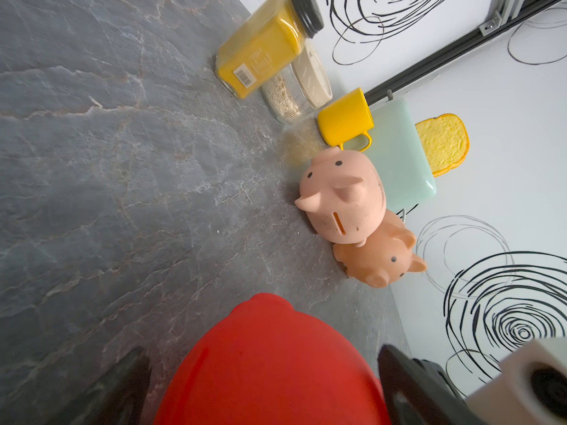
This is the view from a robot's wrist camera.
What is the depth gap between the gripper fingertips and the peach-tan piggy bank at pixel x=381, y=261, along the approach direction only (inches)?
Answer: About 8.0 in
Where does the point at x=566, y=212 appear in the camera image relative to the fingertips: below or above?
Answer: Above
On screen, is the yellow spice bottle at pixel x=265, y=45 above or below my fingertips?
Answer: Above
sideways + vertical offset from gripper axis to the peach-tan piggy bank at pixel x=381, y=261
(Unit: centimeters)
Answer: Right by 16.4 cm, down by 11.4 cm
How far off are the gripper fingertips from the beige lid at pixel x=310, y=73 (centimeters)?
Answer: About 29.3 cm
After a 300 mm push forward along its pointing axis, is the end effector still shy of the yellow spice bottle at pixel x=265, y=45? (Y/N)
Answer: N
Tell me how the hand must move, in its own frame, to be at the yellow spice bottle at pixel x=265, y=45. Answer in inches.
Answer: Right by 0.1 in, up by 4.7 in, forward by 7.9 in
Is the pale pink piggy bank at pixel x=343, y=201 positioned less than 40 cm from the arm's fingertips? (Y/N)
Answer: Y
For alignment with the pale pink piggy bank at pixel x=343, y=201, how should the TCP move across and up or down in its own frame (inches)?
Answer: Right by 3.6 in, down by 0.8 in
